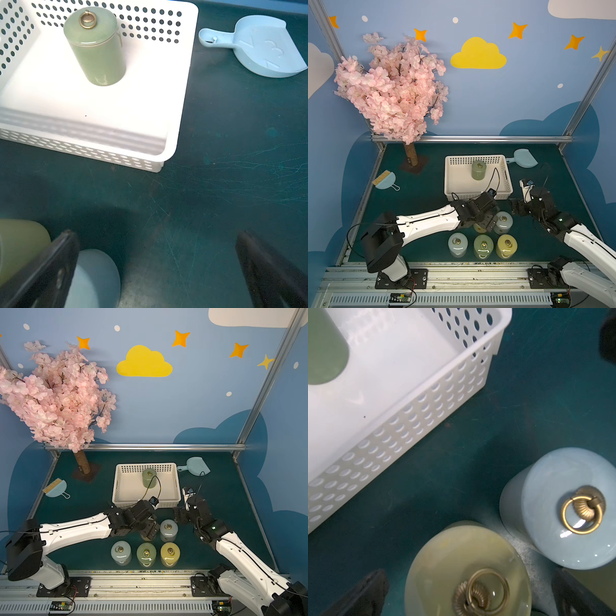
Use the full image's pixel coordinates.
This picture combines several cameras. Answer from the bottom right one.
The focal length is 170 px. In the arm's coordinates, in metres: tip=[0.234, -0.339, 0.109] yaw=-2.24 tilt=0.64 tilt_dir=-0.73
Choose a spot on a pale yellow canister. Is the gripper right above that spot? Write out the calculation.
Pale yellow canister: at (461, 558)
Spot straight below the gripper: (470, 569)
Offset right in the image ≈ -0.004 m
Offset up in the image ≈ 0.005 m
Image right, in the arm's axes = (cos(yaw), sin(yaw)) = (cos(-2.24), sin(-2.24)) = (-0.620, -0.784)
Image up, in the arm's axes = (-sin(yaw), cos(yaw)) = (0.784, -0.620)
Move = offset right × image right + offset up × image up = -0.004 × (-0.620, -0.784) + 0.005 × (0.784, -0.620) = (0.006, 0.000) m
New position = tip + move = (0.234, -0.339) + (0.006, 0.000) = (0.240, -0.339) m
Distance to move = √(0.006² + 0.000²) = 0.006 m
Lined up (within 0.02 m)? 0.006 < 0.02, so yes
